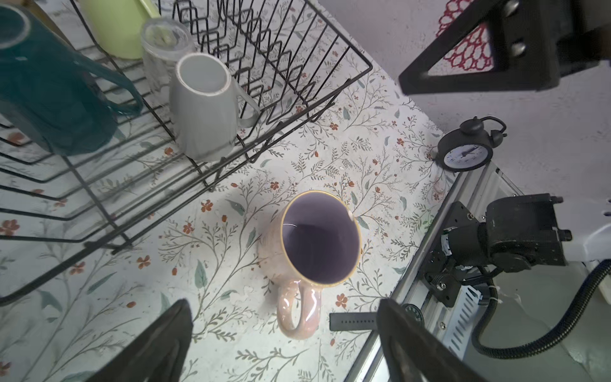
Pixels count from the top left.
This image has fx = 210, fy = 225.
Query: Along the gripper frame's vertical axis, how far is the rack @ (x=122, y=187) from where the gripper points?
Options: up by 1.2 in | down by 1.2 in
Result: down by 1.2 in
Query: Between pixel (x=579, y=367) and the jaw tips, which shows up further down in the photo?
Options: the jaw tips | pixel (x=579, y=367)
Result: pixel (x=579, y=367)
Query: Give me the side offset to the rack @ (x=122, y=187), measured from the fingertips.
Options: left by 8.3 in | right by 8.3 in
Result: left by 8.3 in
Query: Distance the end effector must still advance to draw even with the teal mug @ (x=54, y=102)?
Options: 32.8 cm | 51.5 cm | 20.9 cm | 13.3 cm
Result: 13.3 cm
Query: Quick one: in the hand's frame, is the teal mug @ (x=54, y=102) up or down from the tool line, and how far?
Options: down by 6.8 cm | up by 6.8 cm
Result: up by 6.8 cm
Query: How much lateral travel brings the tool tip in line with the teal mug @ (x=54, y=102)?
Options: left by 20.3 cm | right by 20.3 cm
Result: left by 20.3 cm
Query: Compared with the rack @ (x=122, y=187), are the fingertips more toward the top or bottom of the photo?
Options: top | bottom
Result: bottom
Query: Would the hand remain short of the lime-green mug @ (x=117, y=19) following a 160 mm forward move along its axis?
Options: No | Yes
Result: Yes
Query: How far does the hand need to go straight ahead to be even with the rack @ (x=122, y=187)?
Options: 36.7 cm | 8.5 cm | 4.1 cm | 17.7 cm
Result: 17.7 cm
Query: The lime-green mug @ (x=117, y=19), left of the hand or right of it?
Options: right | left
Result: left
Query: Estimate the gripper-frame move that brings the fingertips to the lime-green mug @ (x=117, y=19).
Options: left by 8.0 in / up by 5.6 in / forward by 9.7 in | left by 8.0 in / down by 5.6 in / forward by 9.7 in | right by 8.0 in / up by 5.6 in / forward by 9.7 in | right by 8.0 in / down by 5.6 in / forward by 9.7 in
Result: left by 8.0 in / up by 5.6 in / forward by 9.7 in
